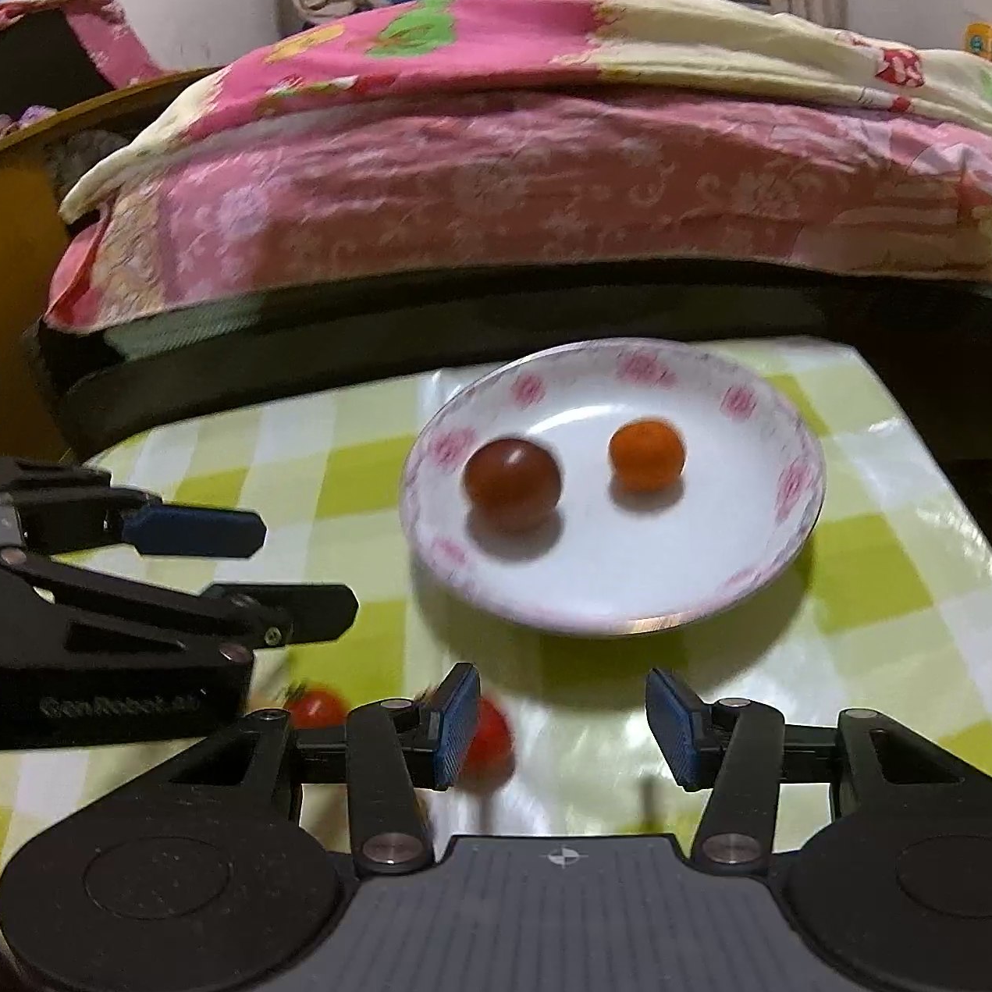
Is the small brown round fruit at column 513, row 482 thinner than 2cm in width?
No.
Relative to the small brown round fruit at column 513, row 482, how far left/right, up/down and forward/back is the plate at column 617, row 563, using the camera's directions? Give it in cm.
4.2cm to the right, 3.3cm down and 0.5cm forward.
